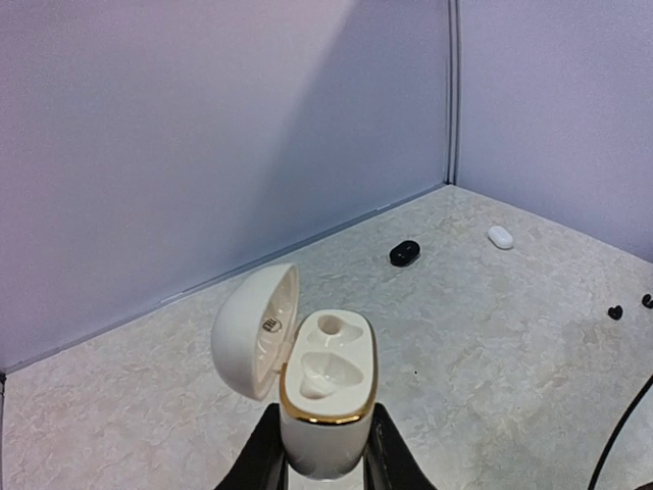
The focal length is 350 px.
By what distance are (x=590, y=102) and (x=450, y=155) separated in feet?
1.422

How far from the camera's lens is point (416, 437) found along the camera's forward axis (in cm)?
31.8

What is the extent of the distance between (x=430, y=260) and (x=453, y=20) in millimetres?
648

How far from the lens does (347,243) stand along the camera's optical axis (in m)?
0.677

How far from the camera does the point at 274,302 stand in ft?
0.291

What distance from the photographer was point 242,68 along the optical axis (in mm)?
513

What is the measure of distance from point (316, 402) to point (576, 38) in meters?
0.861

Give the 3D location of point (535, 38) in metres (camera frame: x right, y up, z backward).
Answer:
(0.490, 0.468, -0.608)

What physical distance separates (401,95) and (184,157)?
20.05 inches

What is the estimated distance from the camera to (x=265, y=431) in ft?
0.246

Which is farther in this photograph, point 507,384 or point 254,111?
point 254,111

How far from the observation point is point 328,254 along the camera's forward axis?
0.650 meters

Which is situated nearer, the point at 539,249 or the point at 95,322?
the point at 95,322

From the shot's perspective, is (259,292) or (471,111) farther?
(471,111)

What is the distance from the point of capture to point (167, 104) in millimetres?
465

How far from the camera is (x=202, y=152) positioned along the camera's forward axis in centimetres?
52.8

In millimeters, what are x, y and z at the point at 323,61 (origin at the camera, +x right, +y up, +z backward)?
(1, 337, -598)

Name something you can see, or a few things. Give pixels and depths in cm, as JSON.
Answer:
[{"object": "open white charging case", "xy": [329, 392], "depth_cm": 7.3}]
